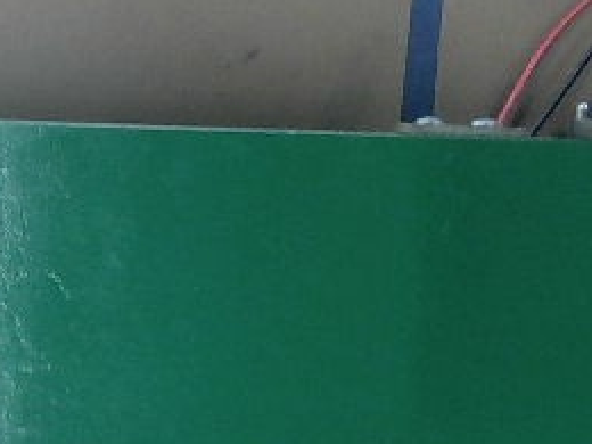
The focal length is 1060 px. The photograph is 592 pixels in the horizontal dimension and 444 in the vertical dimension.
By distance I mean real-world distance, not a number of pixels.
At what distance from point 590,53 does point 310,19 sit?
3.48 inches

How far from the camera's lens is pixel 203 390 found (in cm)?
28.5

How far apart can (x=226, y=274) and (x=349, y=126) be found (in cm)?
9.1

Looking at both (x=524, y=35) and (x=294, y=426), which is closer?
(x=294, y=426)

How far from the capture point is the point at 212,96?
13.97 inches

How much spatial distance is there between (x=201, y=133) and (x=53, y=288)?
5.8cm

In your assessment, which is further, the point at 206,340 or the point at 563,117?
the point at 563,117

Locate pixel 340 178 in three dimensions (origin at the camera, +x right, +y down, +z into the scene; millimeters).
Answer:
(11, -11, 285)

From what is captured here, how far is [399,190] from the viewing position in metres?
0.285

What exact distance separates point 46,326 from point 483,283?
0.118 meters

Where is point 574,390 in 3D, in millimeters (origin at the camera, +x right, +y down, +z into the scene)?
(73, 45, 287)

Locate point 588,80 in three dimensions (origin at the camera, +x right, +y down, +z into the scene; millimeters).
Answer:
(93, -44, 357)

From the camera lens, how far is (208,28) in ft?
1.166

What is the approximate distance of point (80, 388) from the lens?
0.932 ft

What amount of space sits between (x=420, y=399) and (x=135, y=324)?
0.079 meters

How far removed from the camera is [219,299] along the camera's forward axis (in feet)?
0.936

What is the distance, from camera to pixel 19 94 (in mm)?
354

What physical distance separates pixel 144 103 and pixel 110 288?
90mm

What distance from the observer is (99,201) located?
11.21 inches

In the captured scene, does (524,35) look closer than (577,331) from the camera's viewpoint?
No

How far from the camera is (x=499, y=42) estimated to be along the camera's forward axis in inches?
14.05
